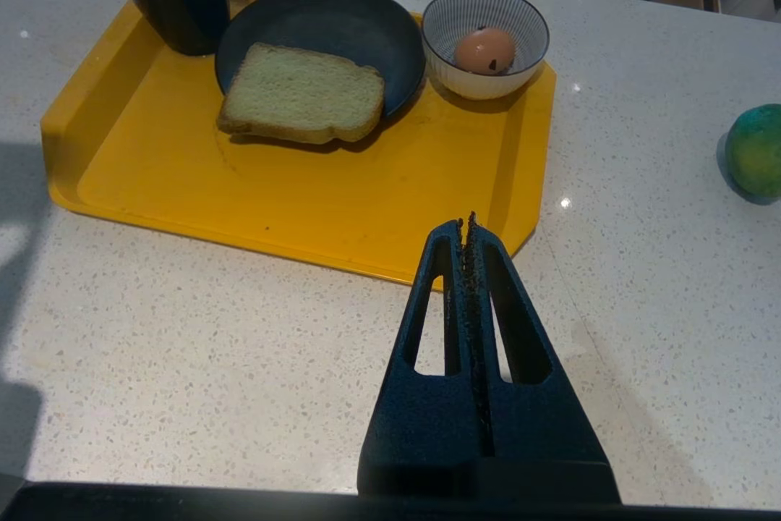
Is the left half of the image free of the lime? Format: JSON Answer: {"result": "yes"}
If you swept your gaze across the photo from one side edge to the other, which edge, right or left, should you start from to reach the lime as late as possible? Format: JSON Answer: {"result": "left"}
